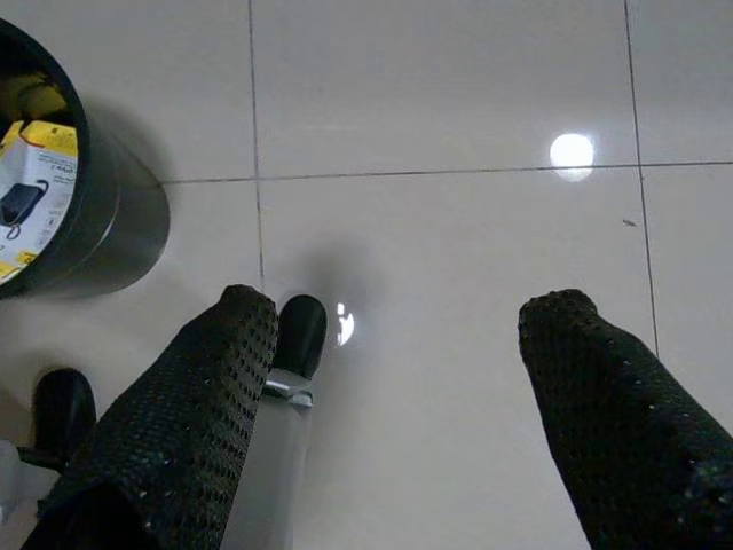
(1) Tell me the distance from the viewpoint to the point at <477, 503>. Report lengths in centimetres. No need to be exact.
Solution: 63 cm.
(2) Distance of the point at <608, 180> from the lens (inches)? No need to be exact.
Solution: 26 in.
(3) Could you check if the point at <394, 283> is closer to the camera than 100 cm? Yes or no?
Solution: Yes.
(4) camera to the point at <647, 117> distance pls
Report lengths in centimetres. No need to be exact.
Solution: 68 cm.
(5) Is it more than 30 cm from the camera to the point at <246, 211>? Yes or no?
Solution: Yes.
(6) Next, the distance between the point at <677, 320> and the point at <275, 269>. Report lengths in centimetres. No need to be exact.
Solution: 58 cm.
